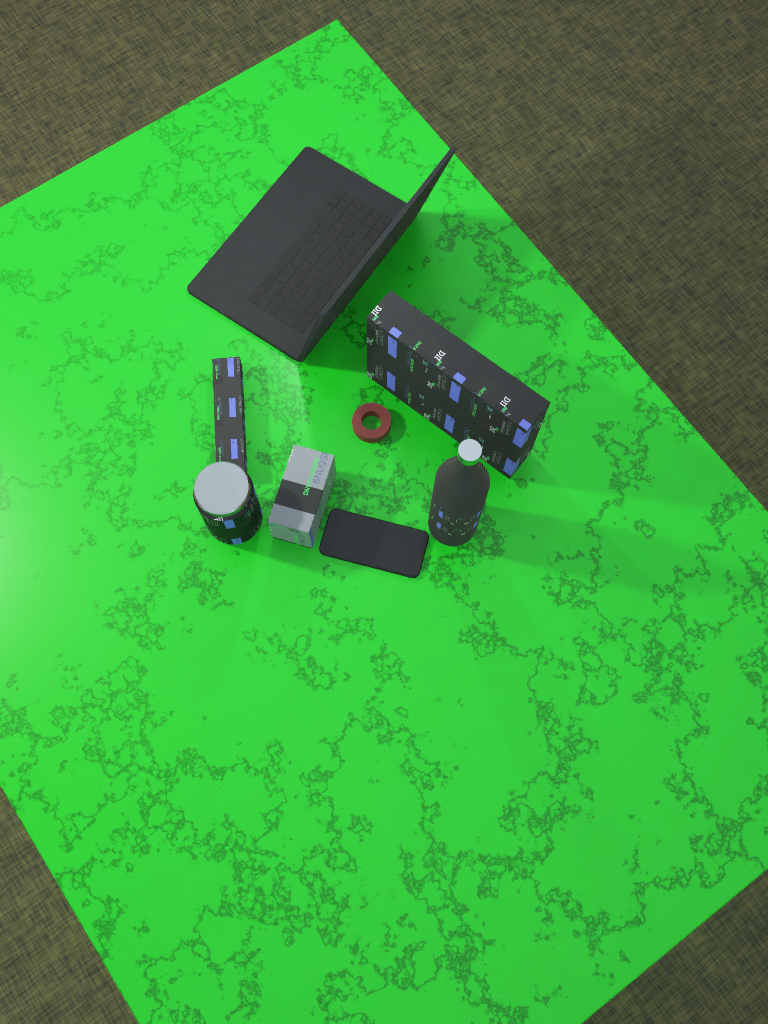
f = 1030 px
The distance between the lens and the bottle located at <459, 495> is 1.38 m.
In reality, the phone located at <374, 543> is 0.07 m wide.
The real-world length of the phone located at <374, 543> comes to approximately 0.16 m.
